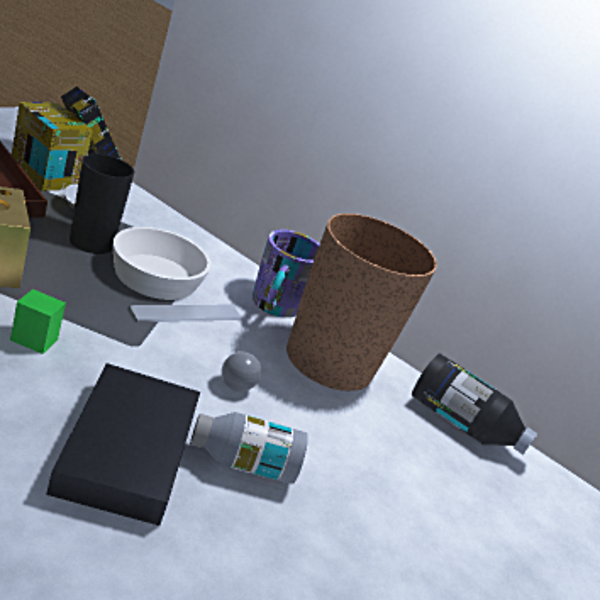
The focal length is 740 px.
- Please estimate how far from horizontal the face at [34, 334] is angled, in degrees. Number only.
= 90
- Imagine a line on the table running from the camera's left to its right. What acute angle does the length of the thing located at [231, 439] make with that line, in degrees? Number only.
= 2
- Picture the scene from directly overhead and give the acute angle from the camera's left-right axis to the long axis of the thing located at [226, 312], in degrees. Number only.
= 30
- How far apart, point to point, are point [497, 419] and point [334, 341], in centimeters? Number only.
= 20.7
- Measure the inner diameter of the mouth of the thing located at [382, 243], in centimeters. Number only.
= 12.8
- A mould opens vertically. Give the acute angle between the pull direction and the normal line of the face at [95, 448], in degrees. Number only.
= 0
